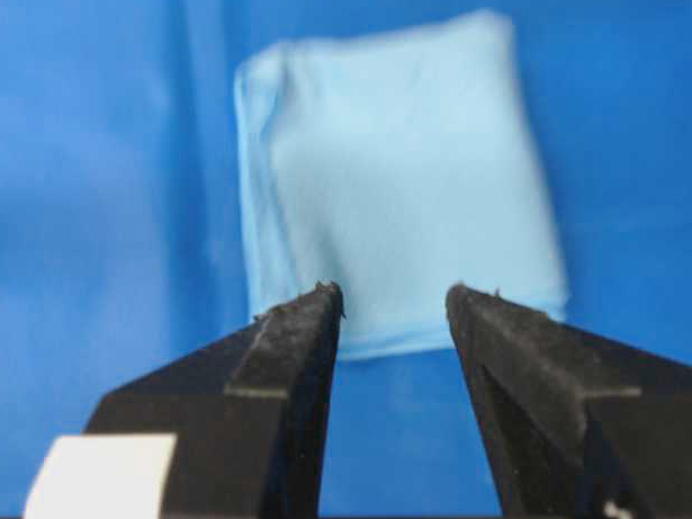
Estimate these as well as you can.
Which of the two, the towel at (401, 180) or point (285, 375), is further from the camera?
the towel at (401, 180)
Guess how far point (332, 314) is from the lens.
around 13.1cm
How far does the camera sit from point (237, 52)?
around 38.0cm
How far into the scene is point (226, 411), counting from the camera?
around 8.1cm
Distance, the towel at (401, 180) to point (366, 113)?
around 3.8cm
Give me the direct distance from point (237, 52) to point (332, 314).
around 28.1cm
